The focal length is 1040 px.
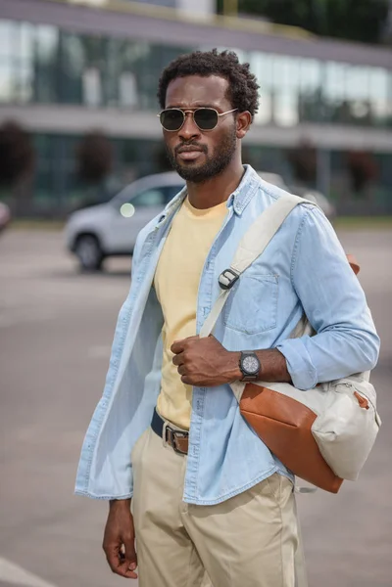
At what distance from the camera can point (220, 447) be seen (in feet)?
8.88

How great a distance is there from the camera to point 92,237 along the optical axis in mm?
21984

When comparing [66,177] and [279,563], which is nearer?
[279,563]

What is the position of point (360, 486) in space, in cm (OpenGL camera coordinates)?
(99, -116, -628)

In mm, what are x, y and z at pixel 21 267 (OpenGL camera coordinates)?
(-3761, 558, -22469)

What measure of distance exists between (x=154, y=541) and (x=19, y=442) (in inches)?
181

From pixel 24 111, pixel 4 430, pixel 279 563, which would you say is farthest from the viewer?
pixel 24 111

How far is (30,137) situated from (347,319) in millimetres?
48052

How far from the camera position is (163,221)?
9.73 ft

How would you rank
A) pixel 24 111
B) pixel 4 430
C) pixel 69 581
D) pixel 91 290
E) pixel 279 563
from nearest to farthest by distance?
pixel 279 563 → pixel 69 581 → pixel 4 430 → pixel 91 290 → pixel 24 111

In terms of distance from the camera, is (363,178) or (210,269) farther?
(363,178)

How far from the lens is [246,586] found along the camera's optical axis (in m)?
2.68

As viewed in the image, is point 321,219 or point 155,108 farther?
point 155,108

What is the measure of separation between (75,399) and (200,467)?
614 cm

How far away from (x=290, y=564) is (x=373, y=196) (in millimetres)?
66660

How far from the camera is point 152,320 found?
3062 mm

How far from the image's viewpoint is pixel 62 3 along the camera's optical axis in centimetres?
5322

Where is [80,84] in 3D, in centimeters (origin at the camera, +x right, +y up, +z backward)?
(-591, 1074, -5366)

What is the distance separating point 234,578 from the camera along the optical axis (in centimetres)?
269

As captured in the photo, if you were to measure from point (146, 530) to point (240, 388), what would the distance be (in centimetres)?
51

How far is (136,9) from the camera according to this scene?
58.8 m

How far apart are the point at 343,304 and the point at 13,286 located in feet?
53.8

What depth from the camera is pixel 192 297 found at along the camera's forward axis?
2.82m
